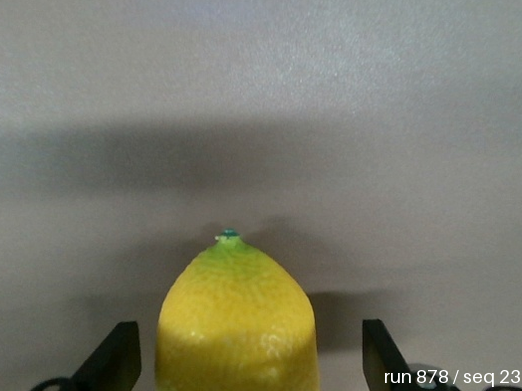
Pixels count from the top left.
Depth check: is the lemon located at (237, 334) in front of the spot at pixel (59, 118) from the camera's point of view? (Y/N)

Y

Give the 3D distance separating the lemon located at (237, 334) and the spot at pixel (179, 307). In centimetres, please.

2.3 cm

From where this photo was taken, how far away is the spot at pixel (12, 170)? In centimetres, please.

16.1 cm

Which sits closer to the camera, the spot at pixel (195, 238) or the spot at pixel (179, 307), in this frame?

The spot at pixel (179, 307)

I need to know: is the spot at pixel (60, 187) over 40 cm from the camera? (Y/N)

N

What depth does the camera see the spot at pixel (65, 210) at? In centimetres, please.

16.4 cm

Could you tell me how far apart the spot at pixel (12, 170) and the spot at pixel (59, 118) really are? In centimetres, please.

3.0 cm

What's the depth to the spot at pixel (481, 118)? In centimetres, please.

15.2 cm

